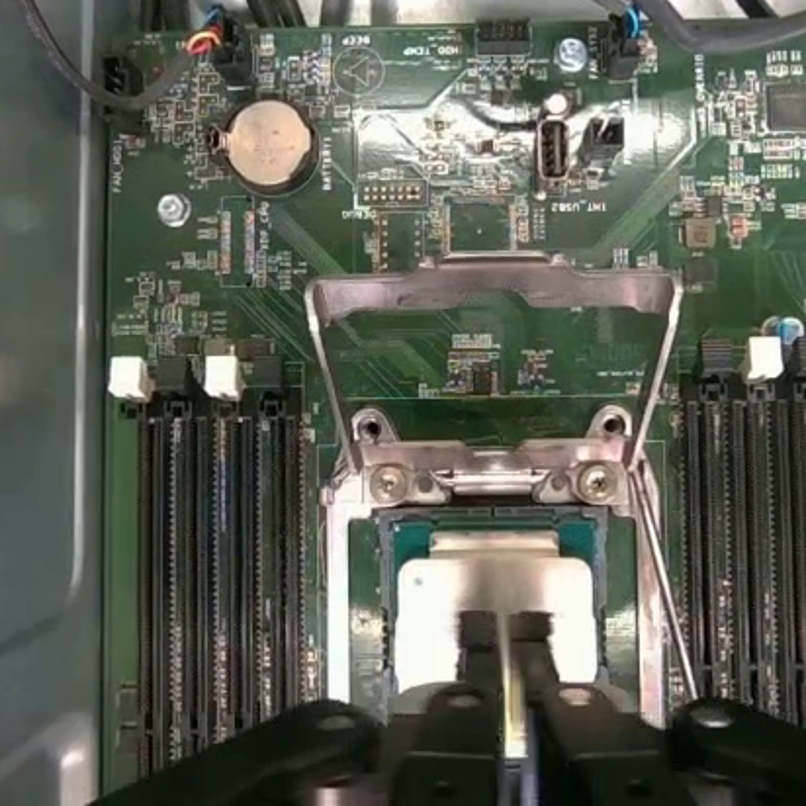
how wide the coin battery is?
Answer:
0.9 in
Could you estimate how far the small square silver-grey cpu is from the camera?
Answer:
6.6 in
